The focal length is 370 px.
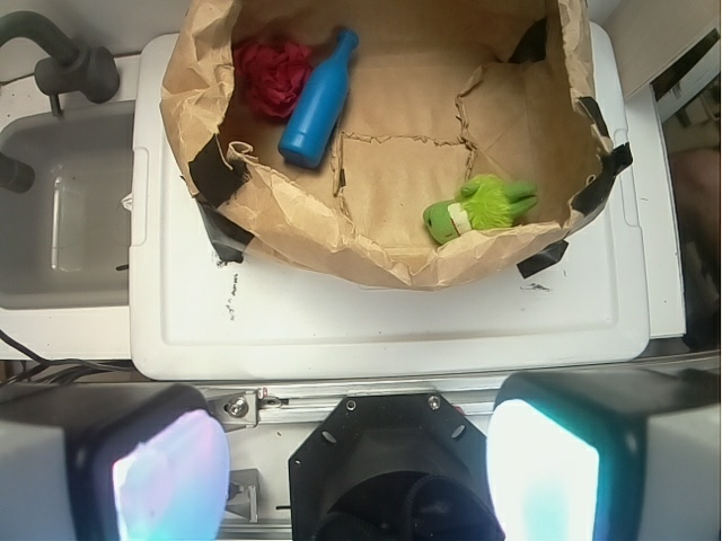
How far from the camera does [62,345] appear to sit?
11.60 inches

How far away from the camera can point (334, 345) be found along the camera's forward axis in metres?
0.286

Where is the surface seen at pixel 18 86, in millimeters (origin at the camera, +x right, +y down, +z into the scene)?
(-317, -185, 324)

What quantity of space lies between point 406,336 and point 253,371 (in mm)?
121

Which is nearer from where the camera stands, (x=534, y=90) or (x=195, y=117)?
(x=195, y=117)

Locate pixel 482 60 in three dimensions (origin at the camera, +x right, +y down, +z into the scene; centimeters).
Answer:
(11.8, -18.3, 30.6)

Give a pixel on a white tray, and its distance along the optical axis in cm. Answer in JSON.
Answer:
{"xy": [372, 321], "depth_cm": 28.8}

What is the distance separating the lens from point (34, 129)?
31.7cm

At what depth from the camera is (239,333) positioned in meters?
0.289

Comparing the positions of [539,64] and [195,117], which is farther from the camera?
[539,64]

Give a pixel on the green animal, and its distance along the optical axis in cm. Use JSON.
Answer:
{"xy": [481, 206], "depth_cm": 25.9}

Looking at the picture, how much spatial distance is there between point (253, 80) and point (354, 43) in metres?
0.086

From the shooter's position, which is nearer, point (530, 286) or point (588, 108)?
point (588, 108)

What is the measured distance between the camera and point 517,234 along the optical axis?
174 mm

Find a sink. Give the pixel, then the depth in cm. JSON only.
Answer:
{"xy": [63, 214], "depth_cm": 30.9}

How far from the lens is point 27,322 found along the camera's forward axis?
0.297 metres

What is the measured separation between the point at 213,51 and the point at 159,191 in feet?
0.450

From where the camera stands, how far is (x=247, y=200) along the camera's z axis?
181 mm

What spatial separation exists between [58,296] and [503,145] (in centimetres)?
39.5

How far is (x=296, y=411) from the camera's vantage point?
0.928ft
